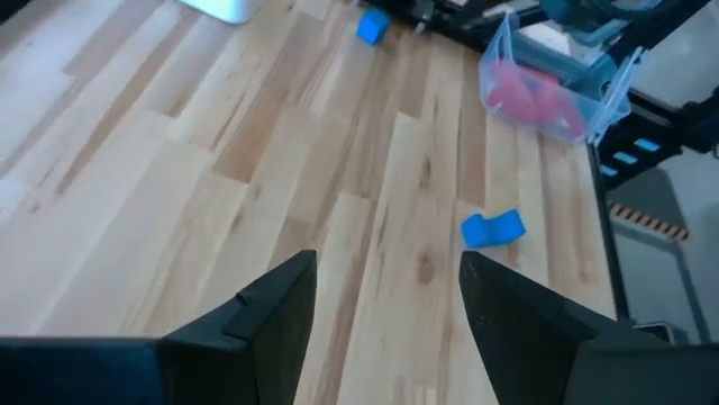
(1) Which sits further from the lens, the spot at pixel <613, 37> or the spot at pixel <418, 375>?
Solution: The spot at pixel <613, 37>.
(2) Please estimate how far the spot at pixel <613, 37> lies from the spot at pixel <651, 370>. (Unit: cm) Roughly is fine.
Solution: 68 cm.
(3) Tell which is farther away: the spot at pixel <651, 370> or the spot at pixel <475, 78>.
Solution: The spot at pixel <475, 78>.
